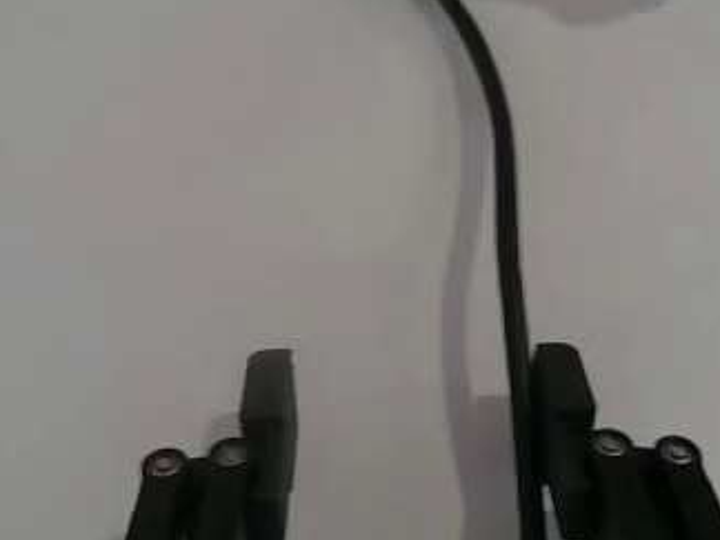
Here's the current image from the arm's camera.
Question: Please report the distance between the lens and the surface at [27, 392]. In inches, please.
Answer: ~8.9 in

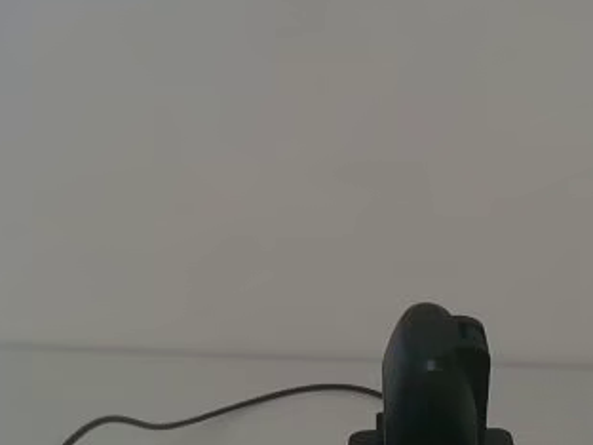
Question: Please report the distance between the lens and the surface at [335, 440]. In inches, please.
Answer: ~22.1 in

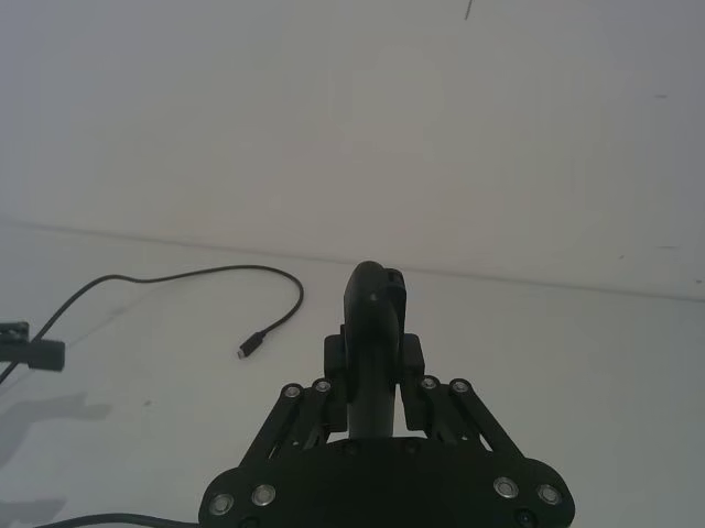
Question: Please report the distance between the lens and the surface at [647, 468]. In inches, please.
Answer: ~13.1 in

